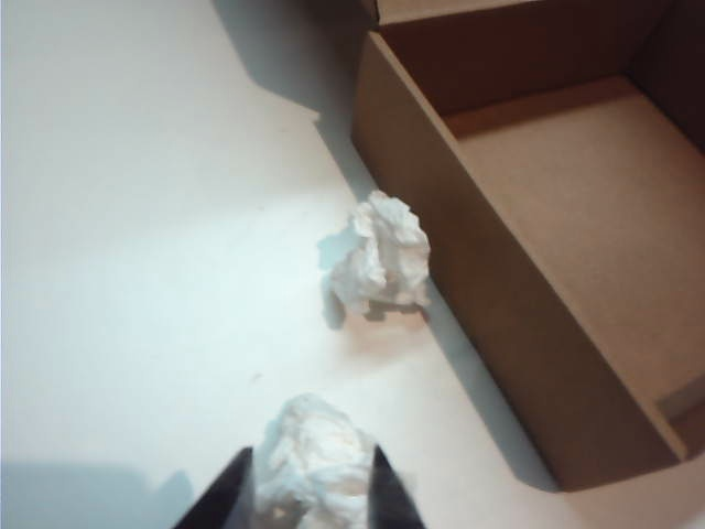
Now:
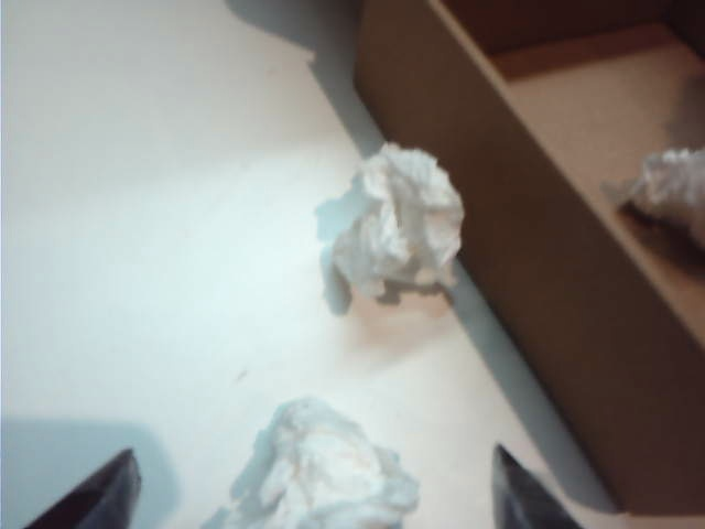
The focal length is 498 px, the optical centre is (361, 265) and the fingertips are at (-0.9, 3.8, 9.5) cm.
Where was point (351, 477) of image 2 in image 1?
[337, 450]
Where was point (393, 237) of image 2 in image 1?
[374, 267]
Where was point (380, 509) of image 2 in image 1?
[356, 469]
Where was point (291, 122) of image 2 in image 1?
[299, 172]
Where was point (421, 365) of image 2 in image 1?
[400, 369]
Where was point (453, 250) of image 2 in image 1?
[422, 277]
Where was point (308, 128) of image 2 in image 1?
[313, 176]
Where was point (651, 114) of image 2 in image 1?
[608, 157]
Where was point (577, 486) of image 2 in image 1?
[526, 470]
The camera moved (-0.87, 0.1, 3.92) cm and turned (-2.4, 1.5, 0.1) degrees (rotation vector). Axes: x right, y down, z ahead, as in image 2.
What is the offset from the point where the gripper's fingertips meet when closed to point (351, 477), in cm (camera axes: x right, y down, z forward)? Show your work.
Same point in image 1: (337, 450)
Lens distortion: small
With the camera's turn undone = (337, 450) rotated by (2.4, -1.5, -0.1) degrees = (325, 427)
Shift in y = 427 - 477 = -50 px
Pixels from centre = 427 - 265 = 162 px
Depth = (focal length * move down - pixels from centre * move ahead) / shift = (498 * 0.1 - 162 * 3.92) / (-50) = (49.8 - 635.04) / (-50) = -585.24 / (-50) = 11.7 cm
Right of the camera = (x - centre x) * depth / focal length = (351 - 361) * 11.7 / 498 = -0.2 cm
Down from the camera = (y - centre y) * depth / focal length = (477 - 265) * 11.7 / 498 = 5.0 cm
Offset = (right, down, depth) - fingertips = (-0.2, 5.0, 11.7) - (-0.9, 3.8, 9.5) = (0.7, 1.2, 2.2) cm
Would closing now pinch that exact spot? no
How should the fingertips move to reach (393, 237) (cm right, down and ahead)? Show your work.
Same point in image 1: (374, 267)
Lens distortion: small
With the camera's turn undone = (374, 267) rotated by (2.4, -1.5, -0.1) degrees = (361, 246)
Shift in x = 361 - 393 = -32 px
Pixels from centre = 361 - 361 = 0 px
Depth = (focal length * move right - pixels from centre * move ahead) / shift = (498 * (-0.87) - 0 * 3.92) / (-32) = (-433.26 - 0) / (-32) = -433.26 / (-32) = 13.5 cm
Right of the camera = (x - centre x) * depth / focal length = (393 - 361) * 13.5 / 498 = 0.9 cm
Down from the camera = (y - centre y) * depth / focal length = (237 - 265) * 13.5 / 498 = -0.8 cm
Offset = (right, down, depth) - fingertips = (0.9, -0.8, 13.5) - (-0.9, 3.8, 9.5) = (1.8, -4.6, 4.0) cm
Would closing now pinch that exact spot? no
